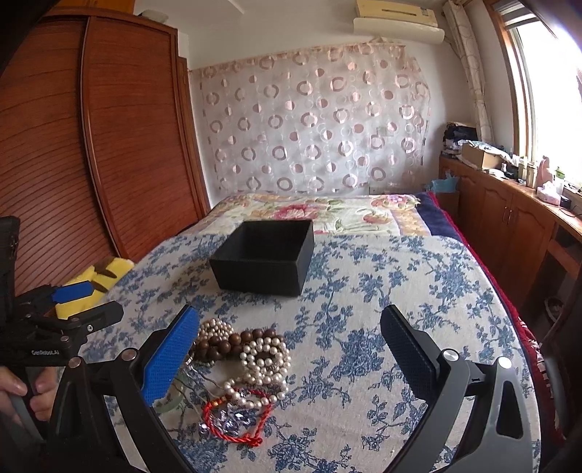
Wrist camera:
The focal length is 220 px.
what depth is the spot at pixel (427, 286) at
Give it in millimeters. 270 mm from the camera.
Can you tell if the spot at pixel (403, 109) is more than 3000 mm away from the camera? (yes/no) No.
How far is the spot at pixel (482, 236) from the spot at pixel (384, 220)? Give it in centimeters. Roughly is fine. They're about 88 cm apart.
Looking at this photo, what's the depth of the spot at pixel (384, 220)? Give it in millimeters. Approximately 1095 mm.
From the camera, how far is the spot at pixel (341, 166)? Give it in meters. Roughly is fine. I'd say 2.03 m.
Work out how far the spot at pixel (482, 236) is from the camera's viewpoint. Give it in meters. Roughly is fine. That's 1.16 m.
